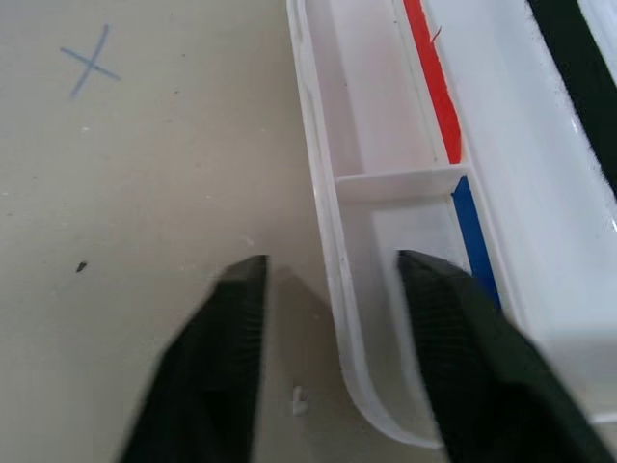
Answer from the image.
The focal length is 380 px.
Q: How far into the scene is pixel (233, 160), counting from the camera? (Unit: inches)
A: approximately 4.8 inches
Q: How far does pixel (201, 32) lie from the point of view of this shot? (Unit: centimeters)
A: approximately 14.1 centimeters
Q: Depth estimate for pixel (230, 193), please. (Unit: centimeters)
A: approximately 11.8 centimeters
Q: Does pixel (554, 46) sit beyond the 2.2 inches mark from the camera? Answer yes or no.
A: yes
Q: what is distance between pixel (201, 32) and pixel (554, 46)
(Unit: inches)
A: approximately 4.7 inches
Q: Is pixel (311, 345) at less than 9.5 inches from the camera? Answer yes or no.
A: yes
